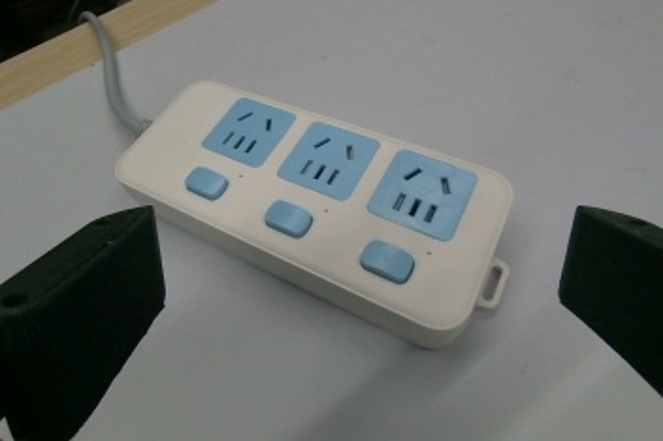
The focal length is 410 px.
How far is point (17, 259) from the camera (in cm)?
20.2
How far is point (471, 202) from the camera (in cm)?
15.4
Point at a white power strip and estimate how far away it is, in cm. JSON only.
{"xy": [319, 210], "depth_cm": 16.0}
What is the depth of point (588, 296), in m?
0.085
